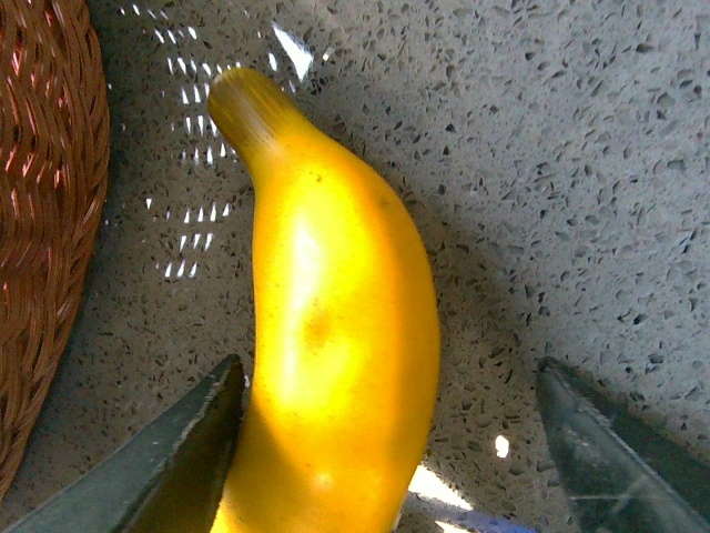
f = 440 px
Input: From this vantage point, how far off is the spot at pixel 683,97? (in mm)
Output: 87mm
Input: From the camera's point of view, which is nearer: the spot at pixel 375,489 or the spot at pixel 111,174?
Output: The spot at pixel 375,489
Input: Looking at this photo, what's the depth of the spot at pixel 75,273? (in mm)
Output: 133mm
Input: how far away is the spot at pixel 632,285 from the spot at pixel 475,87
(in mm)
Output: 56mm
